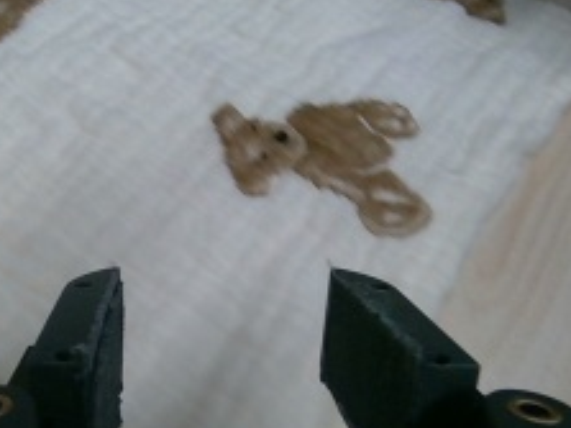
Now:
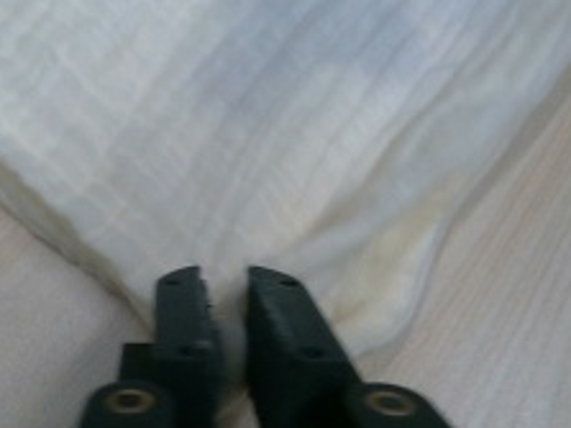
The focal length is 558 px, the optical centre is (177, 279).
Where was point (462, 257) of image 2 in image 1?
hidden
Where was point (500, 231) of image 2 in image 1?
hidden
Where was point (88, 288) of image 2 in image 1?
hidden
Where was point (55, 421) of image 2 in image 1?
out of view
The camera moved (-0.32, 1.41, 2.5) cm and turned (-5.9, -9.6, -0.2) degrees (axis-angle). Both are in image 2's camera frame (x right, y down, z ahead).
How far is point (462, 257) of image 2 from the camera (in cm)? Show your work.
Match in image 1: hidden, so can't triangulate
Depth ≈ 12.9 cm
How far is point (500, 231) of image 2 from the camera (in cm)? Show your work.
Match in image 1: hidden, so can't triangulate
Depth ≈ 13.3 cm
